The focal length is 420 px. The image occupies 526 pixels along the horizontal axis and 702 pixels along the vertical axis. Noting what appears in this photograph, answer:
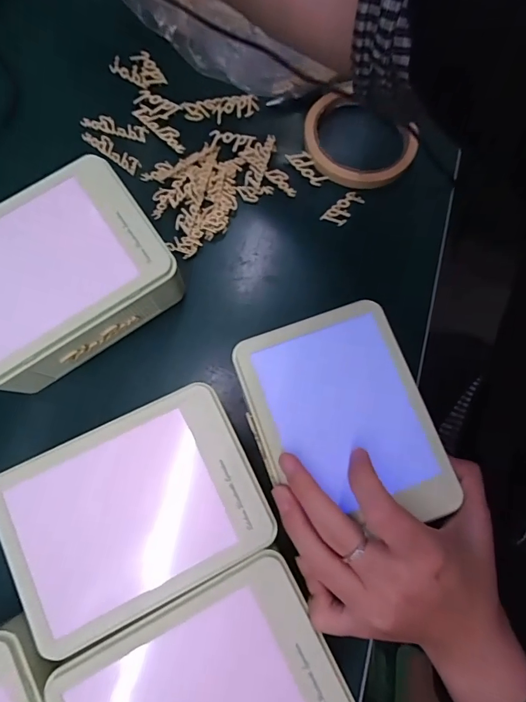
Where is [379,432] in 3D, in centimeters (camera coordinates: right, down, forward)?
(7.1, 5.0, 25.4)

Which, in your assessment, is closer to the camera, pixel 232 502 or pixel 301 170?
pixel 232 502

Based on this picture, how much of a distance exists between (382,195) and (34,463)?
0.330 meters

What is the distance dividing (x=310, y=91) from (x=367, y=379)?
0.835 feet

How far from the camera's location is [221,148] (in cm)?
34.8

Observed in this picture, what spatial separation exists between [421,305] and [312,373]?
197 millimetres

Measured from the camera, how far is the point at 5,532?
0.231 m

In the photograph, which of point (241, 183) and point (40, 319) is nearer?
point (241, 183)

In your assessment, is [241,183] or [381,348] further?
[241,183]

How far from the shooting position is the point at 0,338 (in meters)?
0.387

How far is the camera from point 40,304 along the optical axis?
399mm

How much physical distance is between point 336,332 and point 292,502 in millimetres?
106

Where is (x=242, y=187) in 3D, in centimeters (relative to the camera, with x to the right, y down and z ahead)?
(-1.7, -13.3, 34.1)

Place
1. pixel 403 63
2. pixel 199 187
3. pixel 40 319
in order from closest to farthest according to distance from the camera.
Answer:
pixel 403 63 → pixel 199 187 → pixel 40 319

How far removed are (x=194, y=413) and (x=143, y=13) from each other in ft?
1.061

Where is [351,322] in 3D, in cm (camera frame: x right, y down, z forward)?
(5.7, -1.8, 26.8)

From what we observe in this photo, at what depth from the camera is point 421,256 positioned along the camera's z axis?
0.388 metres

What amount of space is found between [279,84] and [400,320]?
0.236 m

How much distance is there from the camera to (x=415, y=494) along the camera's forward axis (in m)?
0.247

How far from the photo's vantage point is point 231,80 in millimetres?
350

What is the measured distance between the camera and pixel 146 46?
35.2cm

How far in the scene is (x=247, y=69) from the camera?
343mm

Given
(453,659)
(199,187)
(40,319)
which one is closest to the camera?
(453,659)
